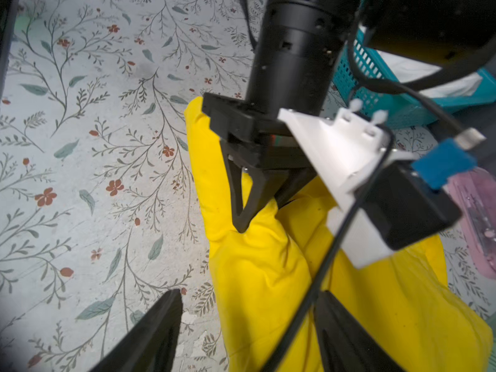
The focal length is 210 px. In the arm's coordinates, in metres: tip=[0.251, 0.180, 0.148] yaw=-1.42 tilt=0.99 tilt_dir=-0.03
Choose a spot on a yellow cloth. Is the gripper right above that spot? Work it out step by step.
Yellow cloth: at (267, 273)
Going straight down, the gripper lands at: (226, 303)
Gap right in the picture ≈ 0.024 m
Gap up in the picture ≈ 0.018 m
Picture right, in the arm's axes = (cos(yaw), sin(yaw)) = (cos(-1.42), sin(-1.42)) = (0.150, -0.989)
Picture up, in the arm's axes = (-sin(yaw), cos(yaw)) = (0.989, 0.150)
Move = gap right · picture right + gap up · picture up = 0.024 · (0.150, -0.989) + 0.018 · (0.989, 0.150) = (0.021, -0.021) m
Goal = tip + move = (0.251, 0.180) + (0.021, -0.021) = (0.272, 0.159) m
Length of the move = √(0.021² + (-0.021)²) = 0.030 m
Lined up (within 0.02 m)? 0.030 ≥ 0.02, so no
